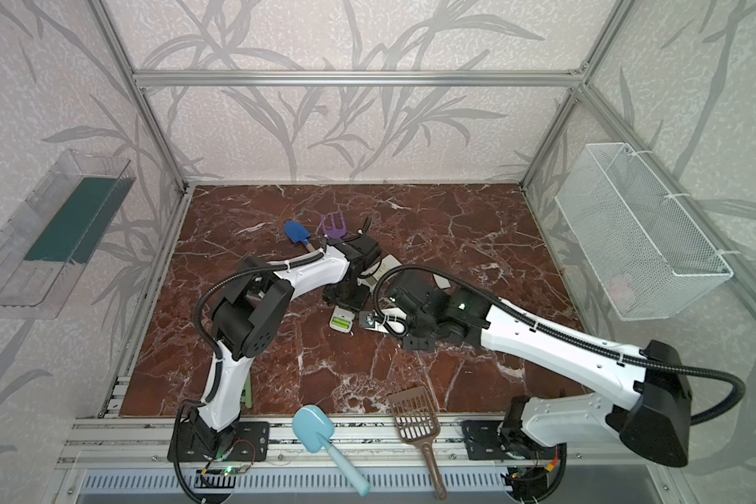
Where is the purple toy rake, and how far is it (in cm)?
(334, 232), 111.8 cm
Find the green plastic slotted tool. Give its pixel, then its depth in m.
(248, 399), 0.810 m
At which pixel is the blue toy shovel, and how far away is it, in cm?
(297, 233), 111.1 cm
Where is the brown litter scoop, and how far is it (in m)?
(415, 414), 0.793 m
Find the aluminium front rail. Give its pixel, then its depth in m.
(116, 441), 0.773 m
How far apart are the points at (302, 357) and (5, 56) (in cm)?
82.8
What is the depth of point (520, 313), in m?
0.506
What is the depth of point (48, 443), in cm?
71.8
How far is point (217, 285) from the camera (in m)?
0.498
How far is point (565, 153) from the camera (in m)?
1.100
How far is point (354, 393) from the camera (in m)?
0.825
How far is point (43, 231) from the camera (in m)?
0.698
